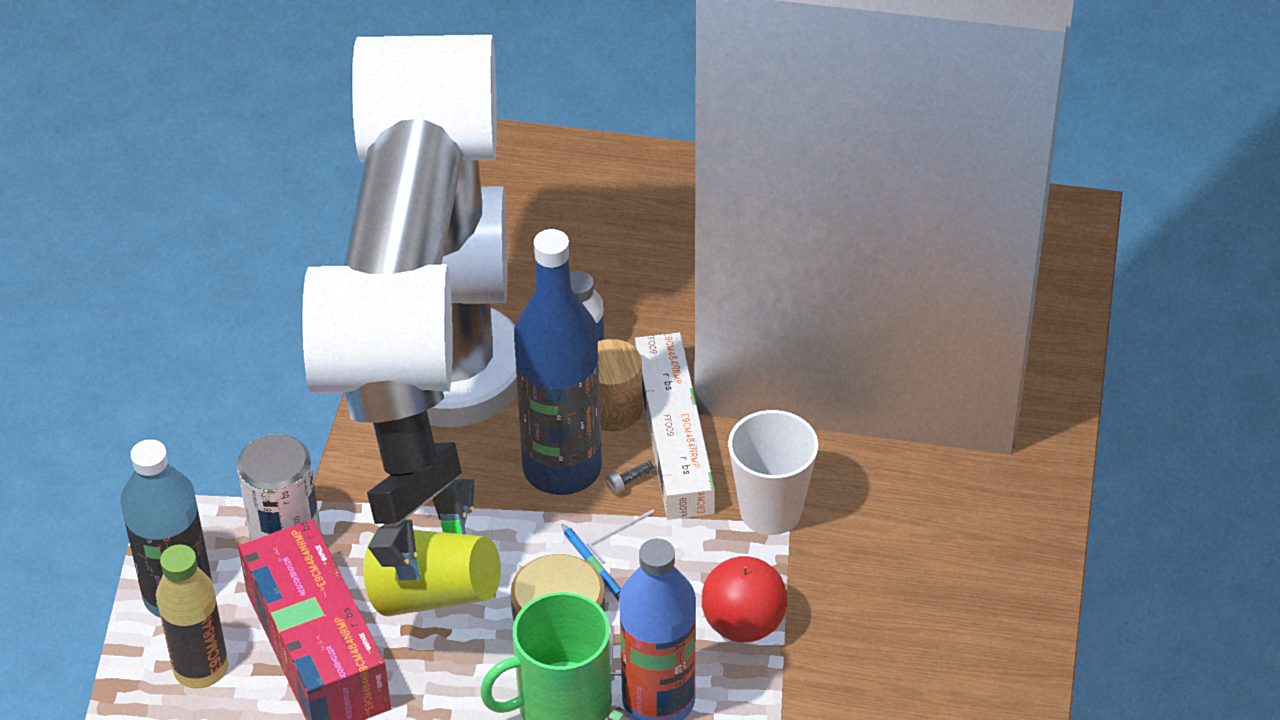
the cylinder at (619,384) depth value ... 270cm
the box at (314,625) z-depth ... 251cm
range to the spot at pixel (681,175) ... 299cm
